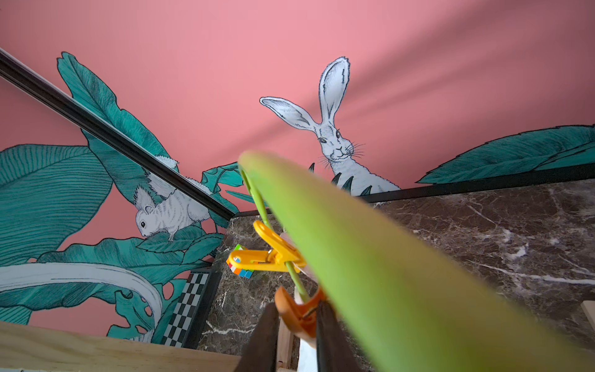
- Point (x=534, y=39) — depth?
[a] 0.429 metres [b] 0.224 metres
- b
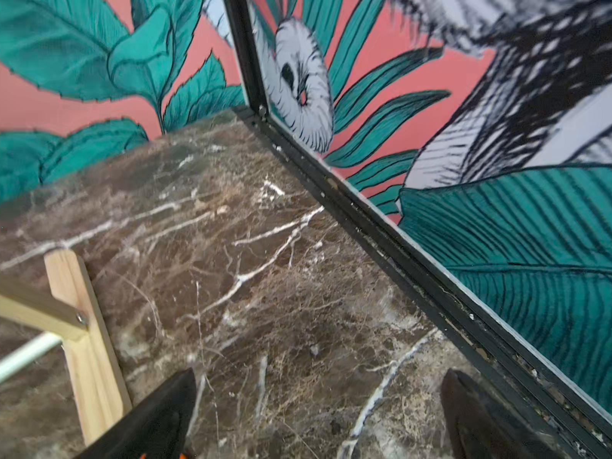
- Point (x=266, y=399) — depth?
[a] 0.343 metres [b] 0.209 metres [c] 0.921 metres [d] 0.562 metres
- b
